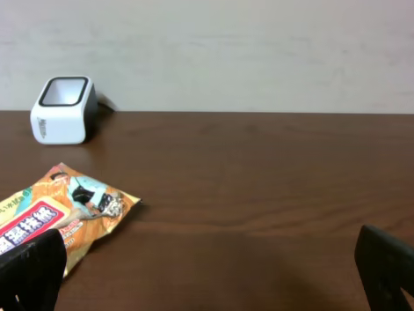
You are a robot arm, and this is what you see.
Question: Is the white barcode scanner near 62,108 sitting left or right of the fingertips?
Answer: Left

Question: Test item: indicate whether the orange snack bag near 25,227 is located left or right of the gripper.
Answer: Left

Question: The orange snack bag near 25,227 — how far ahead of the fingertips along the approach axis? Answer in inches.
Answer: Approximately 6 in

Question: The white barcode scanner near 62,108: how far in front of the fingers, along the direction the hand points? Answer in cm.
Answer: Approximately 37 cm

